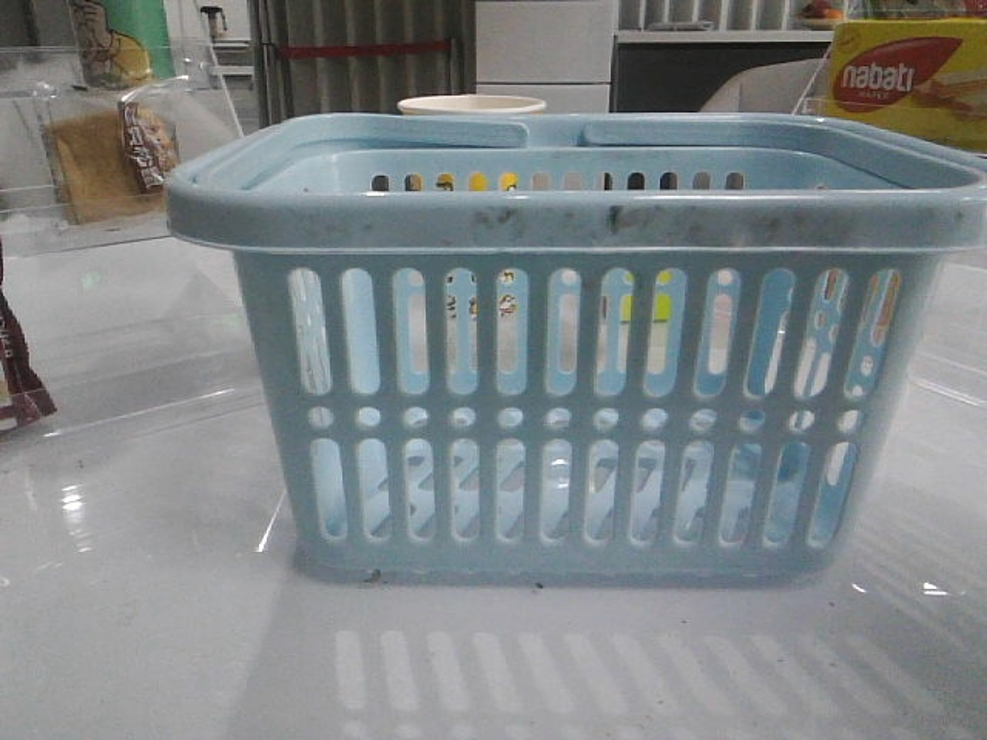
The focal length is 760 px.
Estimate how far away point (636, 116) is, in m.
0.444
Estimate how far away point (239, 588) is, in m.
0.347
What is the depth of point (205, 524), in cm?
39.0
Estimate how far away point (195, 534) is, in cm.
38.3
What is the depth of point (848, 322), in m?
0.281
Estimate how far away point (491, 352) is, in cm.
29.0
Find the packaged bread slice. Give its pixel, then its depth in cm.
(113, 141), 53.2 cm
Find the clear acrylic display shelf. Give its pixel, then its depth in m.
(124, 339), 0.616 m
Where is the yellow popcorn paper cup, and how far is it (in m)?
(466, 104), 0.681 m
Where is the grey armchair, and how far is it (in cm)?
(788, 85), 165.3 cm
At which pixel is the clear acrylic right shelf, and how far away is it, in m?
(818, 88), 0.656 m
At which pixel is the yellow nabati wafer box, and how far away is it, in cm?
(919, 76), 58.9 cm
